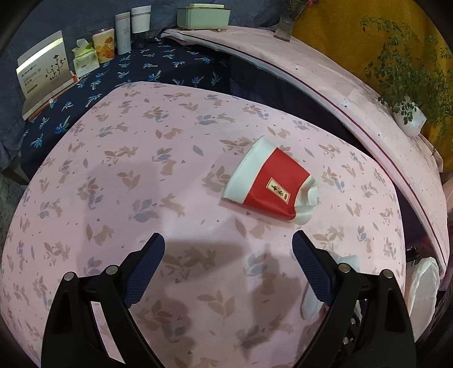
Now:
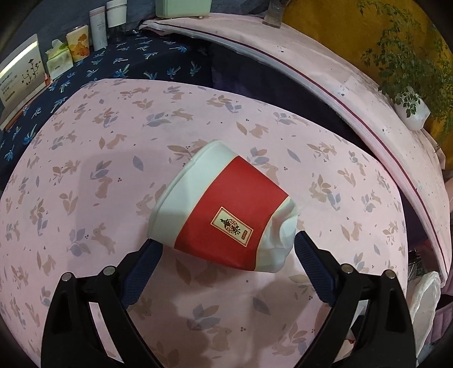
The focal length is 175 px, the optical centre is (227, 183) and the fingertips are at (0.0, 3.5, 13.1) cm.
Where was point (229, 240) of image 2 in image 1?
[277, 198]
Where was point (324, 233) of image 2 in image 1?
[334, 207]
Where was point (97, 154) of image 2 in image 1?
[156, 142]
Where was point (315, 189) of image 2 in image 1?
[325, 176]
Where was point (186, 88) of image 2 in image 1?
[222, 97]
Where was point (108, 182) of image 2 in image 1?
[172, 163]
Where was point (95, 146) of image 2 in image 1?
[152, 136]
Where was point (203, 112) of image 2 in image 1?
[241, 117]
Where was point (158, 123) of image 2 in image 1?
[208, 122]
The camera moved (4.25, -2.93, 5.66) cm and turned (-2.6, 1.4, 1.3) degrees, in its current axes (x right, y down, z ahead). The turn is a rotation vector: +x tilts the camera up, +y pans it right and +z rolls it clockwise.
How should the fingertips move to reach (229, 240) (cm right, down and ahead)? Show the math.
Match in image 1: (277, 198)
Lens distortion: small
Corrected for the turn = (277, 198) rotated by (2.6, -1.4, -1.3) degrees = (273, 189)
Disparity in y = 189 − 240 = -51 px
Pixels from centre = 189 − 183 = 6 px
Depth = (focal length × move down − pixels from centre × move ahead) ÷ disparity = (175 × (-2.93) − 6 × 5.66) ÷ (-51) = (-512.75 − 33.96) ÷ (-51) = -546.71 ÷ (-51) = 10.7 cm
Right of the camera = (x − centre x) × depth ÷ focal length = (229 − 227) × 10.7 ÷ 175 = 0.1 cm
Down from the camera = (y − centre y) × depth ÷ focal length = (240 − 183) × 10.7 ÷ 175 = 3.5 cm
Offset = (right, down, depth) − fingertips = (0.1, 3.5, 10.7) − (0.0, 3.5, 13.1) = (0.1, 0.0, -2.4) cm
Would the fingertips close on that exact spot? yes
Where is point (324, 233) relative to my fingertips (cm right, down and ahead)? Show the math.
Match in image 1: (334, 207)
Lens distortion: too large to triangulate
Estimated depth ≈ 14.6 cm
Right of the camera ≈ 9.4 cm
Down from the camera ≈ 4.8 cm
Offset = (right, down, depth) − fingertips = (9.4, 4.8, 14.6) − (0.0, 3.5, 13.1) = (9.4, 1.3, 1.5) cm
Would the fingertips close on that exact spot? no
